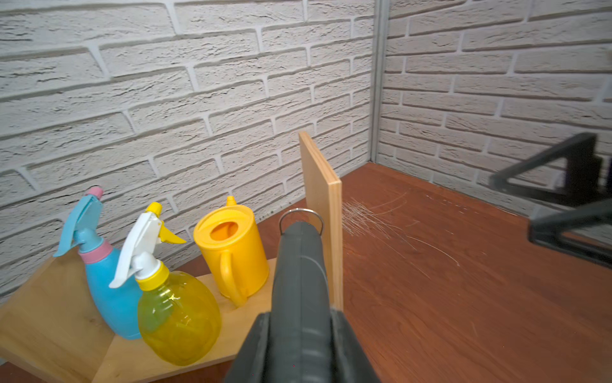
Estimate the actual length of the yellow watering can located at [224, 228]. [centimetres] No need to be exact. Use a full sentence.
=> The real-world length of the yellow watering can located at [224, 228] comes to approximately 14 centimetres.
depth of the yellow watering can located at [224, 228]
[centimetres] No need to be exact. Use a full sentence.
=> The estimated depth of the yellow watering can located at [224, 228] from the camera is 34 centimetres.
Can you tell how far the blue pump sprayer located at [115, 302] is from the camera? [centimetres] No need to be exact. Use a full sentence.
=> Looking through the camera, the blue pump sprayer located at [115, 302] is about 29 centimetres away.
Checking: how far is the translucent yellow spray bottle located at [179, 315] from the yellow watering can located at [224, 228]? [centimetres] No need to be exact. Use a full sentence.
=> The yellow watering can located at [224, 228] lies at a distance from the translucent yellow spray bottle located at [179, 315] of about 12 centimetres.
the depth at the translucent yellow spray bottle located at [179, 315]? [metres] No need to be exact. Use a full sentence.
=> The distance between the lens and the translucent yellow spray bottle located at [179, 315] is 0.26 metres.
